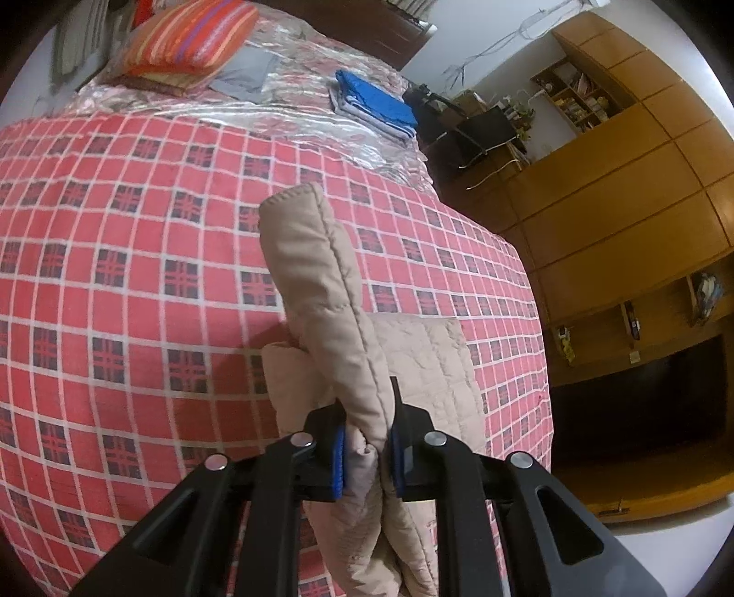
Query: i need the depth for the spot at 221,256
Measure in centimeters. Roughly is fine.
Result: ~31 centimeters.
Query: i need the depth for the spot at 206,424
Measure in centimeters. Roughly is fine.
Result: ~24 centimeters.
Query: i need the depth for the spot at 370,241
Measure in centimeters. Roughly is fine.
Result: ~46 centimeters.
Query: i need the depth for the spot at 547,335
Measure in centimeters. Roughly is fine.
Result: ~153 centimeters.
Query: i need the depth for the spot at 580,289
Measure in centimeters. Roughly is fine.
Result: ~128 centimeters.
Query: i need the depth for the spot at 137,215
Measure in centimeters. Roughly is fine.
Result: ~25 centimeters.
